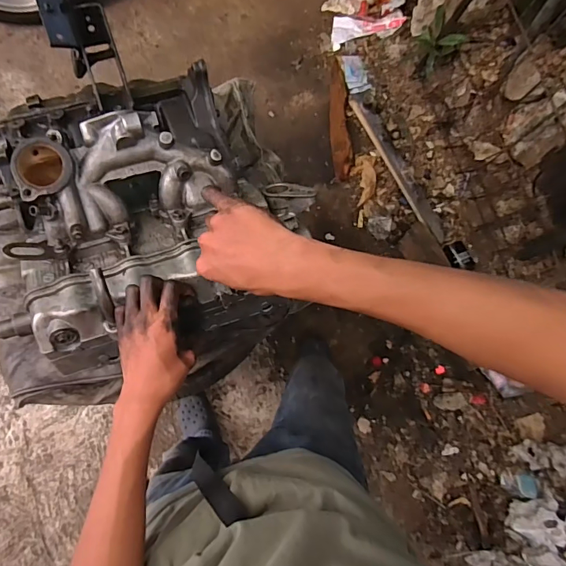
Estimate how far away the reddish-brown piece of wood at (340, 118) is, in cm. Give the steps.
Edges: (333, 57), (343, 181)
Actual size ≈ 41.6 cm
Size in pixels = √((343 - 333)² + (181 - 57)²) = 124 px
Focal length ≈ 430 px
Depth = focal length · actual size / size in pixels = 430 · 41.6 / 124 = 144.3 cm
